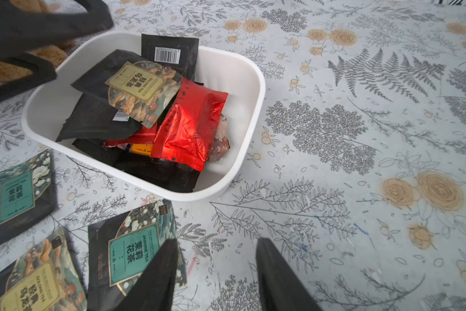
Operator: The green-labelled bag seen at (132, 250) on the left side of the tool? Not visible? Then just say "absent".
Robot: Yes
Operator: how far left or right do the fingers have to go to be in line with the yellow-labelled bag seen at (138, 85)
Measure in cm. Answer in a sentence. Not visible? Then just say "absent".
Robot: The lateral shift required before the jaws line up with the yellow-labelled bag seen at (138, 85) is 8.4 cm to the left.
